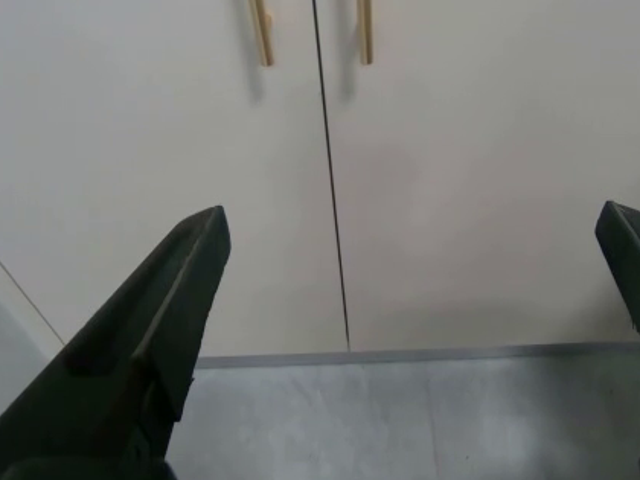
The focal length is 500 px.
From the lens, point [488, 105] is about 16.4 inches away.
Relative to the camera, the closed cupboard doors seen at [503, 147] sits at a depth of 17.5 inches.
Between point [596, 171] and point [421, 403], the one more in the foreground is point [596, 171].
